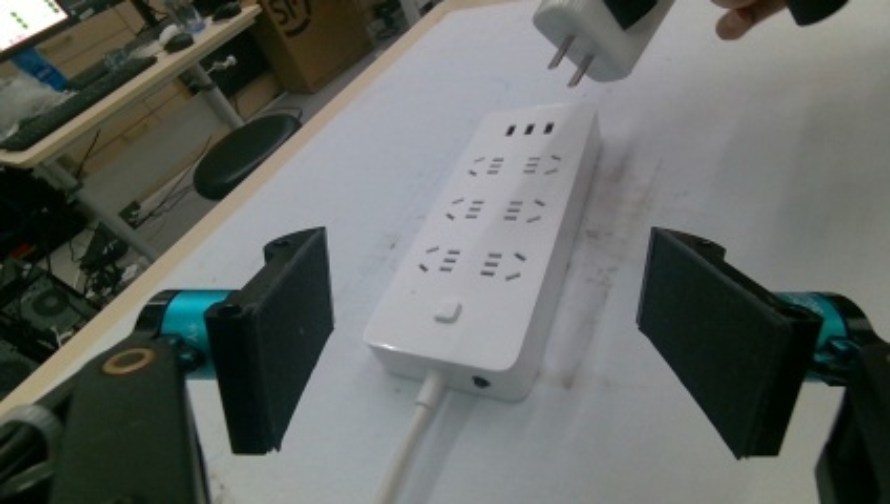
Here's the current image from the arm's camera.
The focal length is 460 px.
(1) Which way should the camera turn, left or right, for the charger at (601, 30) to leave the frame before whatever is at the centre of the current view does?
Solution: left
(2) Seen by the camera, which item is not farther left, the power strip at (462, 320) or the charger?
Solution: the charger
